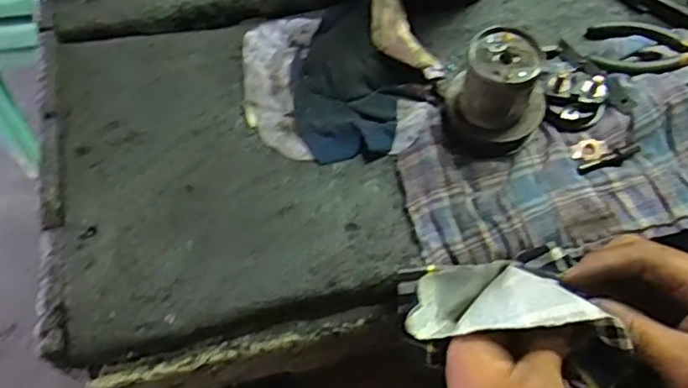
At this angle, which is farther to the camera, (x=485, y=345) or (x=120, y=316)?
(x=120, y=316)

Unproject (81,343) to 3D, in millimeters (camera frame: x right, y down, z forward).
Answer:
(-174, 99, 428)

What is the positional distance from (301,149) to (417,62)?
0.12 metres

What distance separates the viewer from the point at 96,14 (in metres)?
0.56

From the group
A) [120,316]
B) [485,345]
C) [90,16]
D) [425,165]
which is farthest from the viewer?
[90,16]

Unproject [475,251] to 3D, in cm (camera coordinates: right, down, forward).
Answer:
(9.2, 4.0, 45.5)

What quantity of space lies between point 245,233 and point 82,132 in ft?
0.52

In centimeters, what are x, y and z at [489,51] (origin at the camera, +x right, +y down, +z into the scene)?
(10.3, -10.0, 45.6)

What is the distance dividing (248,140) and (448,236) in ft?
0.58

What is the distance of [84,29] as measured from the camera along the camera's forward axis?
556 millimetres

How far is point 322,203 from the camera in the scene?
48.6cm

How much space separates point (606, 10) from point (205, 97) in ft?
1.15

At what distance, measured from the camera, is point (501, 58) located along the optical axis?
1.496 feet

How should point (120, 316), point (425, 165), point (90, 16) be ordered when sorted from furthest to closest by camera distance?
point (90, 16) → point (425, 165) → point (120, 316)

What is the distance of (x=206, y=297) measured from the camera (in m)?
0.45

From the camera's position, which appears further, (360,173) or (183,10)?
(183,10)

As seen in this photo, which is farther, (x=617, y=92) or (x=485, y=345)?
(x=617, y=92)

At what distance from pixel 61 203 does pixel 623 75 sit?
44.2cm

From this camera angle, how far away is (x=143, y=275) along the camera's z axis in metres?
0.45

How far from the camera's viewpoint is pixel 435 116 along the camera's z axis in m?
0.51

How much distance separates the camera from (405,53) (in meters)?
0.51

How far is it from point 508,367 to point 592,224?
14.9 centimetres

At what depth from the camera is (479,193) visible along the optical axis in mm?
477
